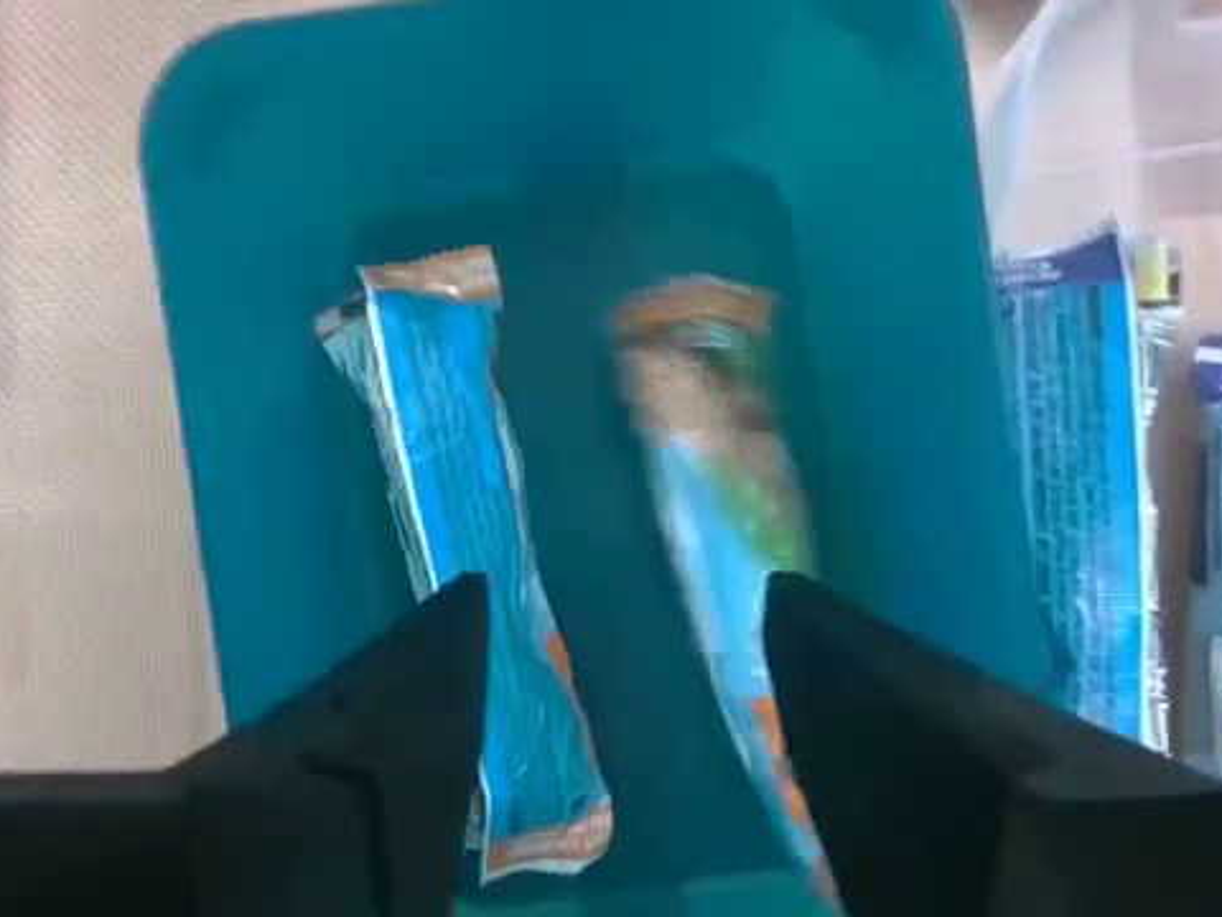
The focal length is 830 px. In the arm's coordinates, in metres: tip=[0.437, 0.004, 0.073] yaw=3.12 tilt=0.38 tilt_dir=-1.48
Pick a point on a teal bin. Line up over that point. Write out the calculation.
Teal bin: at (635, 138)
Going straight down, the gripper lands at: (609, 546)
Offset right in the image ≈ 0.004 m
Offset up in the image ≈ 0.088 m
Image right, in the arm's axes = (cos(yaw), sin(yaw)) = (cos(3.12), sin(3.12)) = (-1.000, 0.022)
Image up, in the arm's axes = (-sin(yaw), cos(yaw)) = (-0.022, -1.000)
Move = offset right · image right + offset up · image up = 0.004 · (-1.000, 0.022) + 0.088 · (-0.022, -1.000) = (-0.006, -0.088) m
New position = tip + move = (0.437, 0.004) + (-0.006, -0.088) = (0.431, -0.084) m
Length of the move = √((-0.006)² + (-0.088)²) = 0.088 m
Already lined up (within 0.02 m)? 0.088 ≥ 0.02, so no
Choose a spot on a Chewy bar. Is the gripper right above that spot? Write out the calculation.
Chewy bar: at (408, 340)
Going straight down, the gripper lands at: (609, 546)
Offset right in the image ≈ -0.043 m
Offset up in the image ≈ 0.044 m
Image right, in the arm's axes = (cos(yaw), sin(yaw)) = (cos(3.12), sin(3.12)) = (-1.000, 0.022)
Image up, in the arm's axes = (-sin(yaw), cos(yaw)) = (-0.022, -1.000)
Move = offset right · image right + offset up · image up = -0.043 · (-1.000, 0.022) + 0.044 · (-0.022, -1.000) = (0.042, -0.045) m
New position = tip + move = (0.437, 0.004) + (0.042, -0.045) = (0.479, -0.041) m
Length of the move = √(0.042² + (-0.045)²) = 0.062 m
Lined up (within 0.02 m)? 0.062 ≥ 0.02, so no
